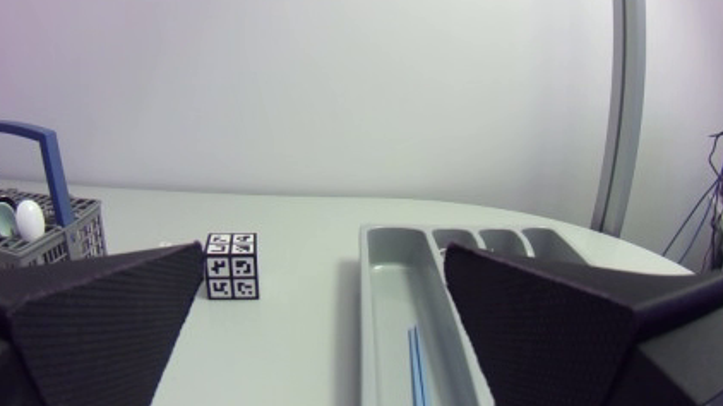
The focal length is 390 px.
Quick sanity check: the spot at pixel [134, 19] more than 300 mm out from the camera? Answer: yes
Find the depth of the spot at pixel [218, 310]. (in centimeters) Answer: Roughly 40.0 cm from the viewpoint.
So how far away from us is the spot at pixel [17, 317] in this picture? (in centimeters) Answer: 3.6 cm, roughly.
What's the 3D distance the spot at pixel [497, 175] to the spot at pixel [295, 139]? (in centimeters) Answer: Estimated: 45.8 cm.
